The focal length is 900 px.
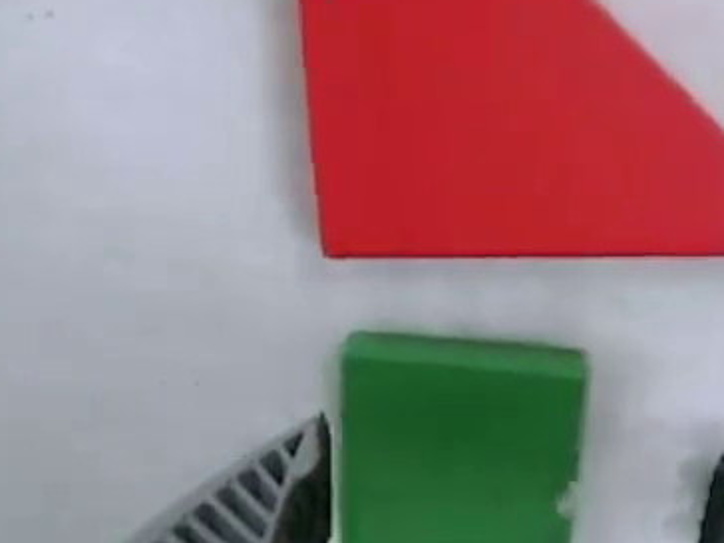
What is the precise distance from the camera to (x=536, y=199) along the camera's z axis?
4.55 inches

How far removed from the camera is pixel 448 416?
12.8 centimetres

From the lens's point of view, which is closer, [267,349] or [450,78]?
[450,78]

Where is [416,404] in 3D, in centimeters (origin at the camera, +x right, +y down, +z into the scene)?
(0.8, 1.9, 12.8)

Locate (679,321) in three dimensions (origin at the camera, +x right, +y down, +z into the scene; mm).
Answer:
(44, 7, 126)

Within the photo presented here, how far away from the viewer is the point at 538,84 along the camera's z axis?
0.110 meters

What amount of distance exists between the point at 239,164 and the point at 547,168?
0.043 meters

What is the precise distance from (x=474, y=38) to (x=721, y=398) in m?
0.063

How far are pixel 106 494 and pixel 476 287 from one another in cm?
7.0

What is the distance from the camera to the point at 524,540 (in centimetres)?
13.4

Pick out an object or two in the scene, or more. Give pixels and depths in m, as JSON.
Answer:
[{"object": "green square", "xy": [460, 454], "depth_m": 0.130}, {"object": "red triangle", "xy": [490, 92], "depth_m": 0.112}]

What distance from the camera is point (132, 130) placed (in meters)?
0.127

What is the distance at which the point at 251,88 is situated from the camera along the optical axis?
4.83 inches

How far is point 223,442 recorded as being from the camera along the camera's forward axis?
14.2 centimetres

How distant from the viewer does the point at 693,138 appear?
110 millimetres

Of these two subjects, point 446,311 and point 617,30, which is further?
point 446,311
